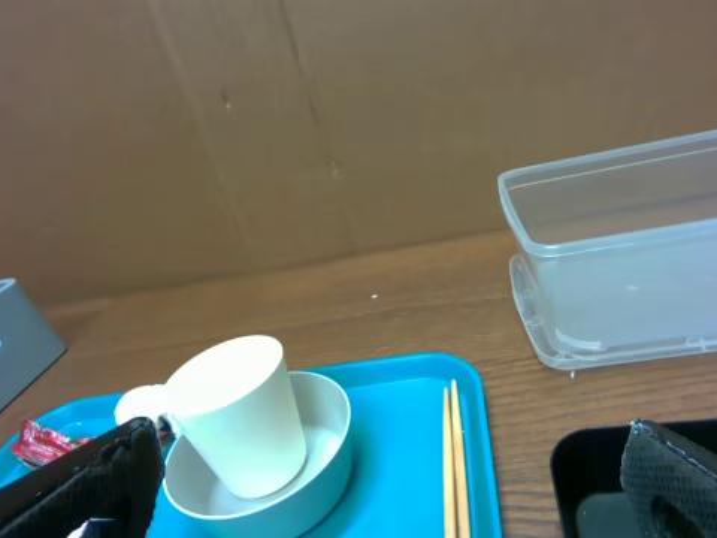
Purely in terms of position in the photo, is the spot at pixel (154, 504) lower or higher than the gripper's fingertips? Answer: Lower
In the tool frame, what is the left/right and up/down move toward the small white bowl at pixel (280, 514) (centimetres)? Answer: 6.2 cm to the left, 16.6 cm down
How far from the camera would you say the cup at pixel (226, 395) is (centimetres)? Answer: 28.5 cm
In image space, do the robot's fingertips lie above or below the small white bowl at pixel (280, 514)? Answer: Above
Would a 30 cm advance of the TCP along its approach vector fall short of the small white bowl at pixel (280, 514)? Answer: No
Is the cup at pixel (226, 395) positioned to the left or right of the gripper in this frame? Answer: Left
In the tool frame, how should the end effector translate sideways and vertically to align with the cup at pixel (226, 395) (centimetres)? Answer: 9.7 cm to the left, 11.6 cm down
